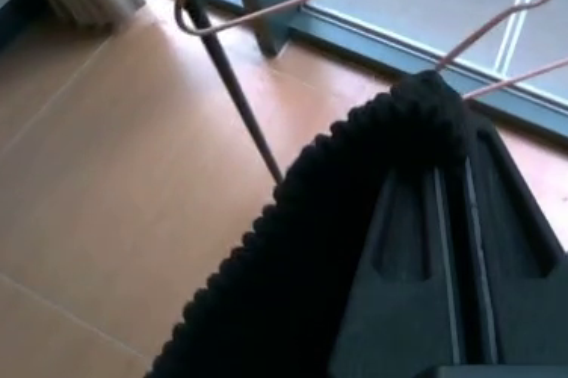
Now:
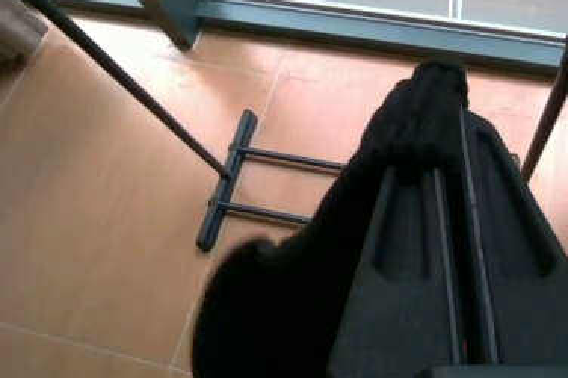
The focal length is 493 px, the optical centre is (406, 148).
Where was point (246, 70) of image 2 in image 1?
[325, 92]
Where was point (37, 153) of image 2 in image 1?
[103, 126]
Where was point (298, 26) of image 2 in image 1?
[389, 63]
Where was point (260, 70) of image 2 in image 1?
[339, 95]
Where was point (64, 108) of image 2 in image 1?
[139, 86]
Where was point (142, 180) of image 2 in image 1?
[201, 179]
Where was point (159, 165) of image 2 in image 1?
[221, 168]
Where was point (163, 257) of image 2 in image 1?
[206, 265]
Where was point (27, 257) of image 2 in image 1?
[71, 230]
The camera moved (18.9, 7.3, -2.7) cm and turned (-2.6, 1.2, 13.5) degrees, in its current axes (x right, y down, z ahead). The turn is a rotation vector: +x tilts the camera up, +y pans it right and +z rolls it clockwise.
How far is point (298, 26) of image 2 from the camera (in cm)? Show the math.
In image 1: (389, 63)
Lens distortion: small
Without the rotation = (389, 63) rotated by (2.6, -1.2, -13.5) degrees = (356, 47)
Shift in x = 356 - 298 = 58 px
Pixels from centre = 356 - 406 = -50 px
Depth = (focal length * move right - pixels from centre * move ahead) / shift = (493 * 18.9 - (-50) * (-2.7)) / 58 = (9317.7 - 135) / 58 = 9182.7 / 58 = 158.3 cm
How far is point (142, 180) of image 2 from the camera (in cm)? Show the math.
In image 1: (201, 179)
Lens distortion: small
Without the rotation = (201, 179) rotated by (2.6, -1.2, -13.5) degrees = (200, 205)
Shift in x = 200 - 142 = 58 px
Pixels from centre = 200 - 406 = -206 px
Depth = (focal length * move right - pixels from centre * move ahead) / shift = (493 * 18.9 - (-206) * (-2.7)) / 58 = (9317.7 - 556.2) / 58 = 8761.5 / 58 = 151.1 cm
